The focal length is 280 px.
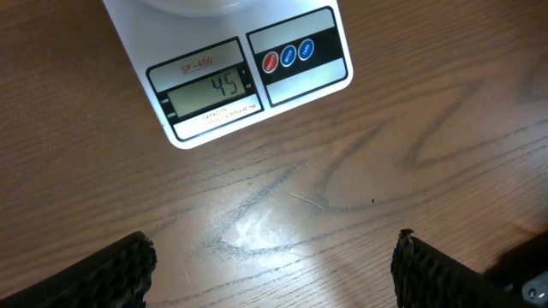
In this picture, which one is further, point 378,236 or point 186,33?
point 378,236

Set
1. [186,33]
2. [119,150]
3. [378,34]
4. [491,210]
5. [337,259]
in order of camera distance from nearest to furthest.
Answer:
1. [186,33]
2. [119,150]
3. [378,34]
4. [337,259]
5. [491,210]

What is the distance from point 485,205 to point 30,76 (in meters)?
0.41

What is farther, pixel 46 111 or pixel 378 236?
pixel 378 236

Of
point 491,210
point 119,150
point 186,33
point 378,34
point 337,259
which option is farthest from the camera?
point 491,210

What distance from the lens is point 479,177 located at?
0.28 meters

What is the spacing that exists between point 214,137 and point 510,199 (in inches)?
12.34

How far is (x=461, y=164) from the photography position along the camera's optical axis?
0.895 feet

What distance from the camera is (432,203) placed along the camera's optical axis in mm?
273

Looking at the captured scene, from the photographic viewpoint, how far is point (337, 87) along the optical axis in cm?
22.1

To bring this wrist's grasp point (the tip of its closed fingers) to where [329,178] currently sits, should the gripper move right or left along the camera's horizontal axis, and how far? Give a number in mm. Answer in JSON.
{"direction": "right", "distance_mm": 48}

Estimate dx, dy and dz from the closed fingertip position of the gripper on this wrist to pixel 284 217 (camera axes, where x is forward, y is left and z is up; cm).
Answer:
(14.8, -0.9, -2.2)

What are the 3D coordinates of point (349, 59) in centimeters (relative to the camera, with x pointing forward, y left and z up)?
(21.7, -5.8, 7.4)

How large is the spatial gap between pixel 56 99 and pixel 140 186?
0.275 ft

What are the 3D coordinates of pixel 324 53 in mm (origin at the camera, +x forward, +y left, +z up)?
(210, -36, 76)

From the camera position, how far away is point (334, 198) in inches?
9.85

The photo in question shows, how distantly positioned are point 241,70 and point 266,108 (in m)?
0.03

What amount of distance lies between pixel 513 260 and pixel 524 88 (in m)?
0.19

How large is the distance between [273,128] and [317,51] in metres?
0.07

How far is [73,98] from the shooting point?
19.7cm

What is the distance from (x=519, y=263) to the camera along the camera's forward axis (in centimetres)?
30.4

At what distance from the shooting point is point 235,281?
9.55 inches

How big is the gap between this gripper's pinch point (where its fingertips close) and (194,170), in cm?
14.3

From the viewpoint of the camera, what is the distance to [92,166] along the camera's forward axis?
0.21 metres

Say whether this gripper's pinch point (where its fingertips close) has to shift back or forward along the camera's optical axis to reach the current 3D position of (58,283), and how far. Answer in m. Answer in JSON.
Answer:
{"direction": "back", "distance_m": 0.033}

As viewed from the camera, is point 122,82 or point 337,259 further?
point 337,259

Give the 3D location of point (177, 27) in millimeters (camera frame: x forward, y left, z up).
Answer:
(182, 65, 84)
